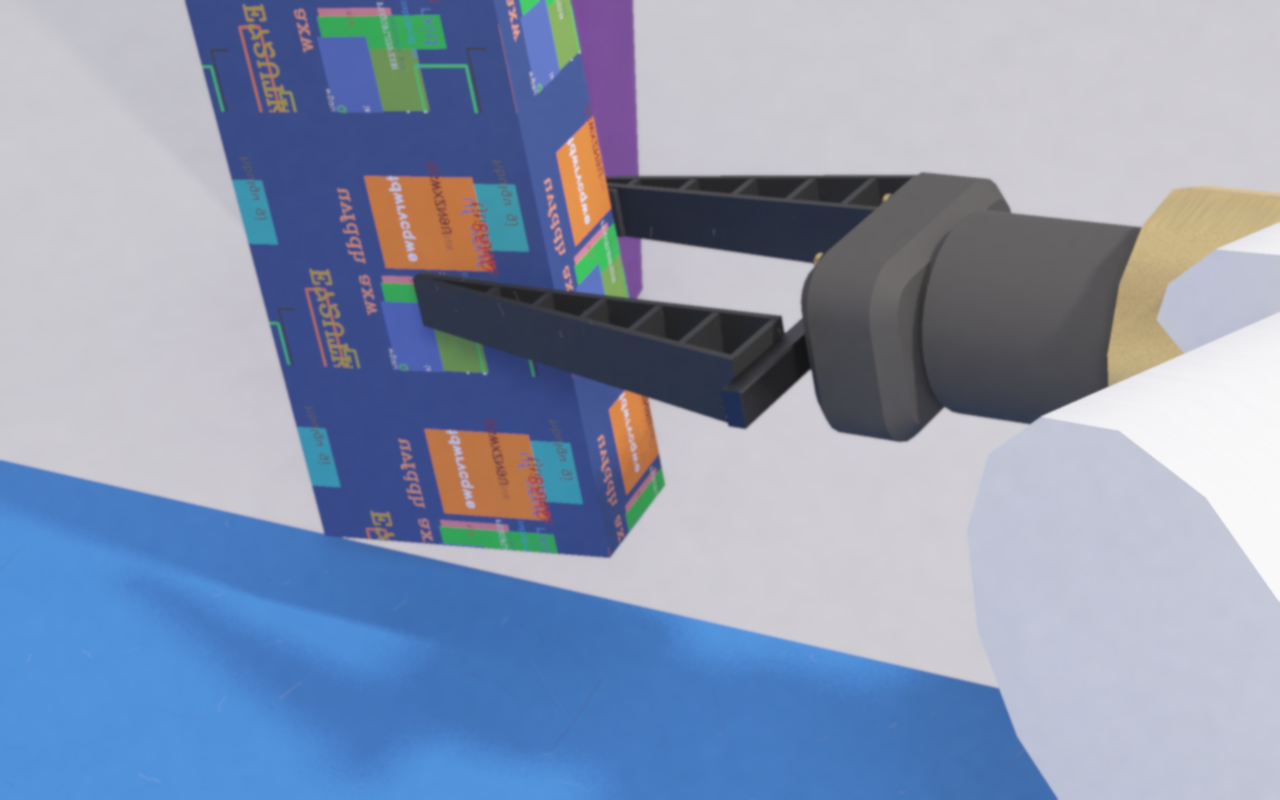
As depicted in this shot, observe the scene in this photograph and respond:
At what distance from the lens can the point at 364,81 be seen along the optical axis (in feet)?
2.544

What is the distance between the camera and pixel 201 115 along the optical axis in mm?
2781

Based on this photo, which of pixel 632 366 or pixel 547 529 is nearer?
pixel 632 366

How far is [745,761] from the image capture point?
0.828m

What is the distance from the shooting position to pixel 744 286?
2.524m

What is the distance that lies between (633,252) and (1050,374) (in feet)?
5.889

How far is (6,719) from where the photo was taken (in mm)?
851

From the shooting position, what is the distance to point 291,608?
2.910 feet

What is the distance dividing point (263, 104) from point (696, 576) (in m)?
1.443

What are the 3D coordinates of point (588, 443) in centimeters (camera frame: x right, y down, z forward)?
(-1.4, 1.2, 80.7)

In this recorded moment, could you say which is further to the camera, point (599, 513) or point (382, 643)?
point (382, 643)

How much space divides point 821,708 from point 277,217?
0.210 meters

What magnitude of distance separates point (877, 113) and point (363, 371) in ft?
6.444

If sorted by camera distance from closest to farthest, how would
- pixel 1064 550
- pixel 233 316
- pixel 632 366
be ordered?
pixel 1064 550, pixel 632 366, pixel 233 316

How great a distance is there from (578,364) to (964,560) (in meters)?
1.501

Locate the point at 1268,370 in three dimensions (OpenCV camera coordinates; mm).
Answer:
(106, -5, 495)

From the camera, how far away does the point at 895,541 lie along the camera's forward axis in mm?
2240

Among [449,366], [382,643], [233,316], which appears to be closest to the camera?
[449,366]

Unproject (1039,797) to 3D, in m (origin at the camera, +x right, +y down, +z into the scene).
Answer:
(0.111, 0.110, 0.813)

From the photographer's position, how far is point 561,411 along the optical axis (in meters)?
0.804

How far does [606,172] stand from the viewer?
7.777ft

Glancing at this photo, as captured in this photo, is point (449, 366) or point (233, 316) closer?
point (449, 366)

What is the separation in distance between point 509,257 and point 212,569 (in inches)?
6.98
